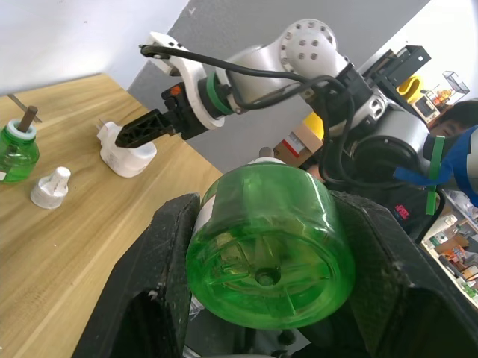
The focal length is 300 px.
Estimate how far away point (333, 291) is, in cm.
7.4
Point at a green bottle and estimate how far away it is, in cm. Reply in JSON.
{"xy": [269, 261], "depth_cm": 7.2}
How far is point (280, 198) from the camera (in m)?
0.075
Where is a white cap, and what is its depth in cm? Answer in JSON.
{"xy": [48, 193], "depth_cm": 27.7}
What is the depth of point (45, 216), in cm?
27.8
